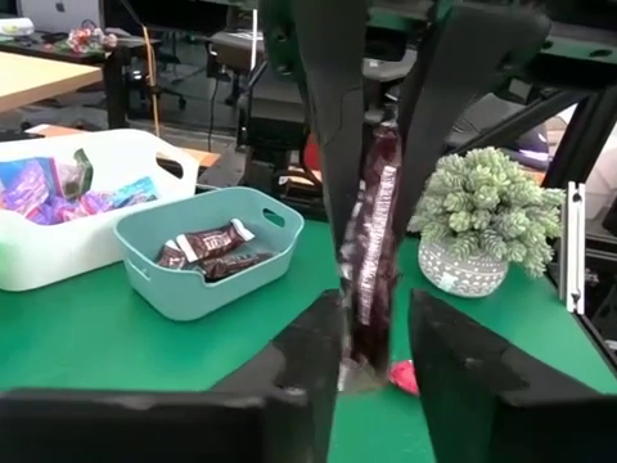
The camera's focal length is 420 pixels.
Give me the range from the camera to the spot at column 250, row 193. In m, please. Reply in plain English.
In camera coordinates, the spot at column 250, row 193 has a depth of 0.435 m.
How far would I have to move to get from the long dark-brown wrapped candy bar at column 372, row 238 to the spot at column 602, row 277 in a straight line, in m? Reply in plain English.
The straight-line distance between the long dark-brown wrapped candy bar at column 372, row 238 and the spot at column 602, row 277 is 0.561 m.
The long dark-brown wrapped candy bar at column 372, row 238: more than 0.23 m from the lens or not?
No
Find the depth of the spot at column 516, row 62. In m, please. Reply in plain English.
The distance between the lens and the spot at column 516, row 62 is 0.118 m.
I need to know which is nearer the camera, the spot at column 602, row 277 or the spot at column 435, row 207. Reply in plain English.
Comparing the spot at column 602, row 277 with the spot at column 435, row 207, the nearer to the camera is the spot at column 435, row 207.
Of the two, the spot at column 612, row 328 and the spot at column 183, row 224, which is closest to the camera? Reply in plain English.
Depth-wise, of the spot at column 612, row 328 and the spot at column 183, row 224, the nearer is the spot at column 183, row 224.
In this image, is the spot at column 600, row 368 over 0.7 m away from the camera?
No
